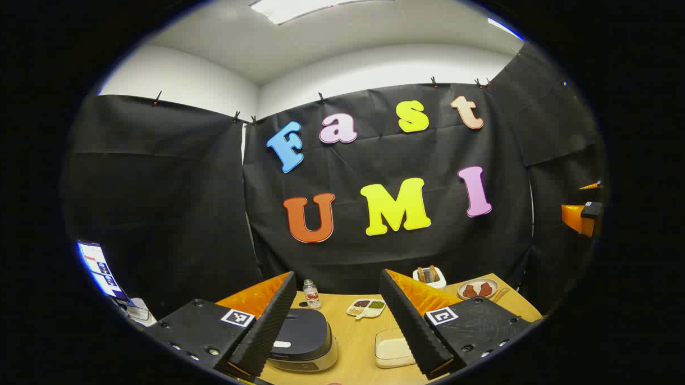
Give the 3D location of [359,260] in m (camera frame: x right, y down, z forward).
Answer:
(0.082, 0.378, 0.823)

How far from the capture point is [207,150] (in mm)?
855

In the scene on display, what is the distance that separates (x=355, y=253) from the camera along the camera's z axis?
0.83m

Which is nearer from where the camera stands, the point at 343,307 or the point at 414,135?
the point at 343,307

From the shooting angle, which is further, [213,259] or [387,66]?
[387,66]

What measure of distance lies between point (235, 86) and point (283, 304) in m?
2.24

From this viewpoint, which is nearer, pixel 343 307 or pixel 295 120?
pixel 343 307

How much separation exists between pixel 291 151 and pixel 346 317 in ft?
3.45

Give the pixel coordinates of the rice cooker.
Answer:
(301, 339)

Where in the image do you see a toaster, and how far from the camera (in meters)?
(429, 277), 0.551 meters

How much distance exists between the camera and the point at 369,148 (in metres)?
0.94

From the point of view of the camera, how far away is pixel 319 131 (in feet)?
3.42

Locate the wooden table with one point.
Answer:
(355,351)

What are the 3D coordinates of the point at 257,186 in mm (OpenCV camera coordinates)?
(-541, -44, 1050)

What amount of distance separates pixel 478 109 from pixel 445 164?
57.1 cm

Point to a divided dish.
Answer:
[366, 307]

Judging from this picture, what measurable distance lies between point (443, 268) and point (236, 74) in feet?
9.11

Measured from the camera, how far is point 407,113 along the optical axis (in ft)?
3.04

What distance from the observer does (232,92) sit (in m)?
1.35

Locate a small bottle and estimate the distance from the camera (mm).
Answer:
(311,294), 643 mm

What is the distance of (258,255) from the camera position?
0.95 meters

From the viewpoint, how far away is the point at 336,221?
89.6cm
